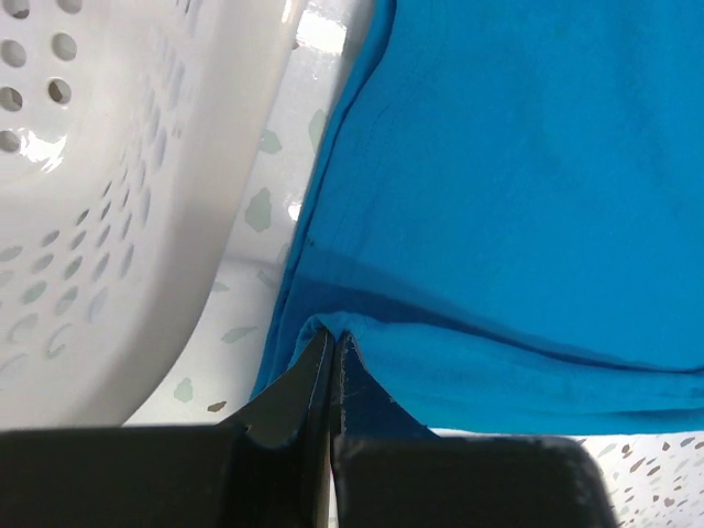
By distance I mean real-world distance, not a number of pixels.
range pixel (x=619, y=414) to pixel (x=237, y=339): 30.1 cm
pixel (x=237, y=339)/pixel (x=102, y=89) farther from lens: pixel (x=237, y=339)
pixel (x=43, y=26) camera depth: 11.1 cm
